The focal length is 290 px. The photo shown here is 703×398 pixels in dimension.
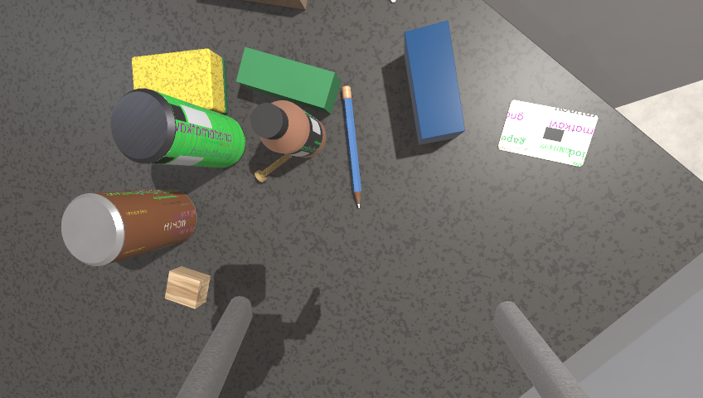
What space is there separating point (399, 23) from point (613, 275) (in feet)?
1.174

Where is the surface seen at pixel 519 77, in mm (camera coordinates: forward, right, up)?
(306, 179, 129)

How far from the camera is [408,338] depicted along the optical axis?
34.8cm

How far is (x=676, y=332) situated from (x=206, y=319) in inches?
22.27

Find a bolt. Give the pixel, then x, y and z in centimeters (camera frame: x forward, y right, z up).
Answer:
(271, 167), at (35.1, -9.8, 3.8)

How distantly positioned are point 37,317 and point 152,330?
8.13 inches

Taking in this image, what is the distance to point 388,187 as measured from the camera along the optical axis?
33.9 centimetres

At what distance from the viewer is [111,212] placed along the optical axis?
0.912 feet

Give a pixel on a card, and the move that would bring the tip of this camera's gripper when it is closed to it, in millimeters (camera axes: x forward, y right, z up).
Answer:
(547,133), offset (215, 201, 104)

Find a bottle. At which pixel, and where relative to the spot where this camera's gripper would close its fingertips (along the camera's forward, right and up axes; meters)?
(288, 128), offset (0.172, -0.065, 0.098)

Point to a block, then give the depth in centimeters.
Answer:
(288, 80), 31.7 centimeters

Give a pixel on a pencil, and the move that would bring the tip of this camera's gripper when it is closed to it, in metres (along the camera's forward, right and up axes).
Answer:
(351, 143), offset (0.243, -0.007, 0.099)

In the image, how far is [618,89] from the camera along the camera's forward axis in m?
0.697

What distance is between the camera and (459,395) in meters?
0.342

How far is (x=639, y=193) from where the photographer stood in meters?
0.295

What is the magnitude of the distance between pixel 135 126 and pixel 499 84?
0.359 metres

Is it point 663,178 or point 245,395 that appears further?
point 245,395

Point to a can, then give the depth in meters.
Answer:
(174, 132), 0.250 meters

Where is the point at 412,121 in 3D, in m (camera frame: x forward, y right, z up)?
(0.328, 0.070, 0.089)

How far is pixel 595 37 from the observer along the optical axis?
2.061 ft

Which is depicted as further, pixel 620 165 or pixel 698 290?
pixel 698 290

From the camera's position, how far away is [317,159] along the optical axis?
0.351 m

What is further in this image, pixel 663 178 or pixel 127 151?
pixel 663 178
